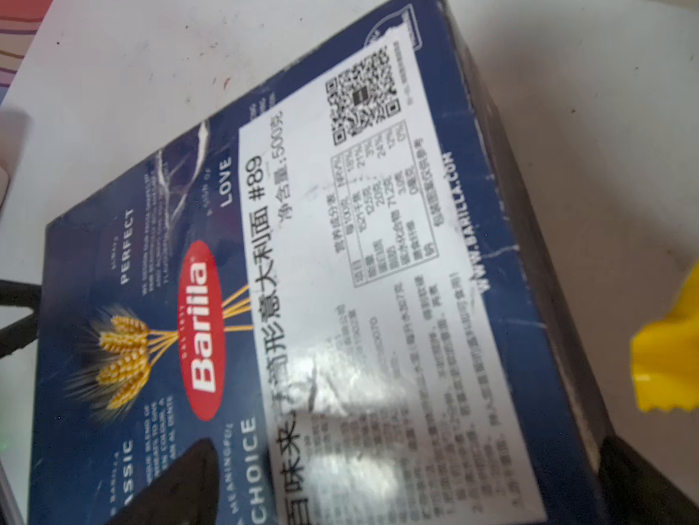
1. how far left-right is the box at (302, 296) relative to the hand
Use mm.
29 mm left.
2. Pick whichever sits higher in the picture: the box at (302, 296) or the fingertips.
In the picture, the box at (302, 296) appears higher than the fingertips.
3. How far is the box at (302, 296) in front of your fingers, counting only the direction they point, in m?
The box at (302, 296): 0.027 m.
